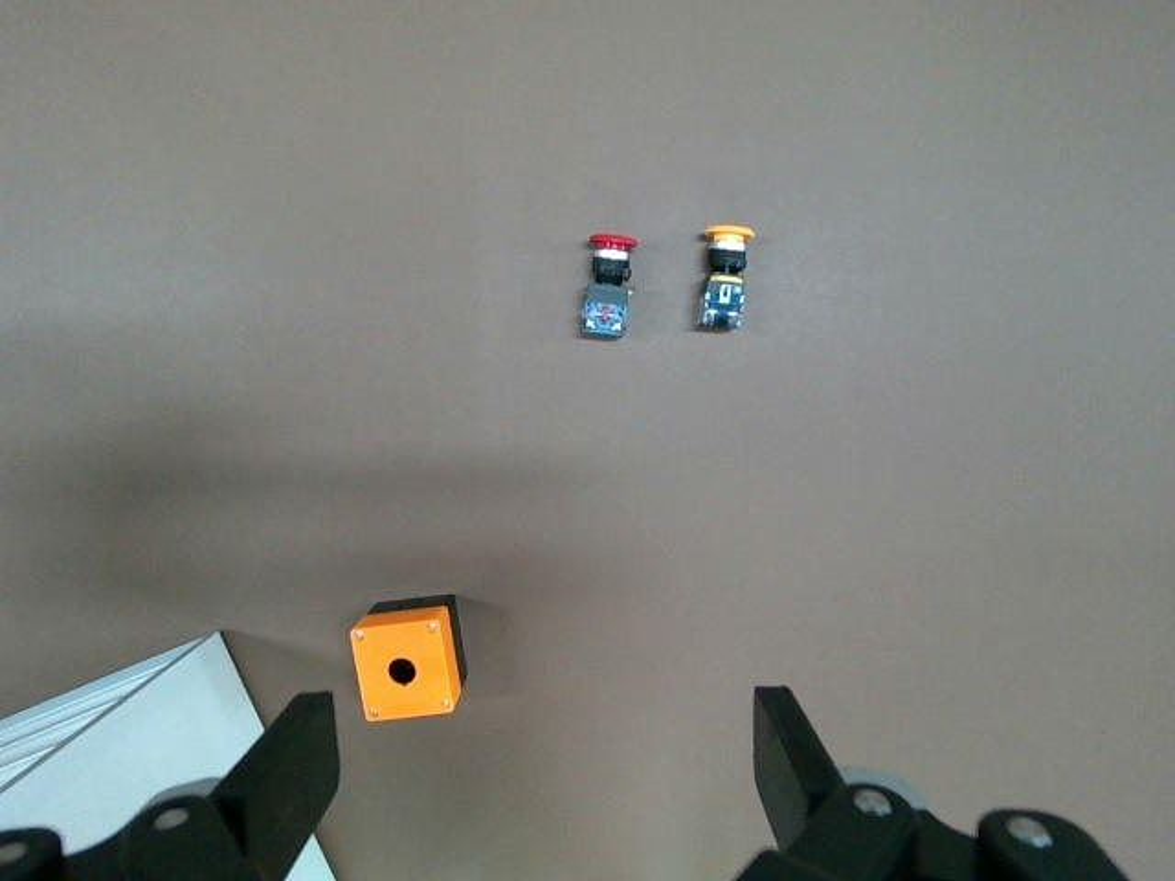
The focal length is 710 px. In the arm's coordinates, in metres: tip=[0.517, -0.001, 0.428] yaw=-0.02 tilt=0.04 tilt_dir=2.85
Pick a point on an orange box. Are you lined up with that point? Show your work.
Orange box: at (406, 643)
Spot straight below the gripper: (595, 460)
Offset right in the image ≈ -0.146 m
Offset up in the image ≈ -0.135 m
Image right, in the arm's axes = (cos(yaw), sin(yaw)) = (cos(-0.02), sin(-0.02)) = (1.000, -0.020)
Image up, in the arm's axes = (-sin(yaw), cos(yaw)) = (0.020, 1.000)
Move = offset right · image right + offset up · image up = -0.146 · (1.000, -0.020) + (-0.135) · (0.020, 1.000) = (-0.149, -0.132) m
Target = tip + move = (0.517, -0.001) + (-0.149, -0.132) = (0.368, -0.133) m
Distance to move = √((-0.149)² + (-0.132)²) = 0.199 m
Lined up (within 0.02 m)? 0.199 ≥ 0.02, so no
